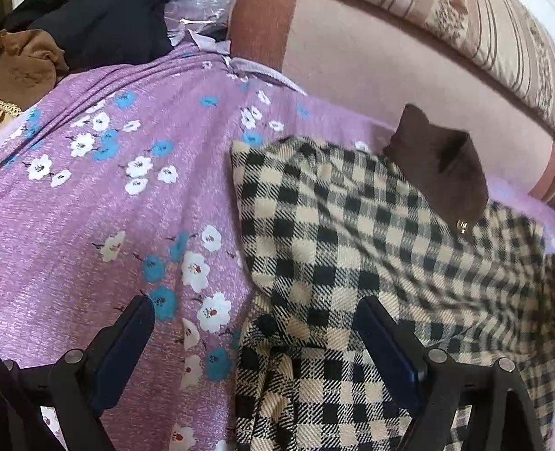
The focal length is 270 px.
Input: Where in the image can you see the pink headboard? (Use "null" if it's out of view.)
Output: column 392, row 72
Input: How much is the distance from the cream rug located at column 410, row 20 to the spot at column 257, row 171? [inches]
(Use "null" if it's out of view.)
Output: null
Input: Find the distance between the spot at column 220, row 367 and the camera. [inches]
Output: 5.8 in.
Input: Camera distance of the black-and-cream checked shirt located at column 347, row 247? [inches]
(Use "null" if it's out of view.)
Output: 6.9 in.
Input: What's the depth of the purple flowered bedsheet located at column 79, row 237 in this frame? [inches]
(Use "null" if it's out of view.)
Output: 6.6 in.
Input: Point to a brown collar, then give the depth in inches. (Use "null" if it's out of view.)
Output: column 441, row 166, 11.7 in
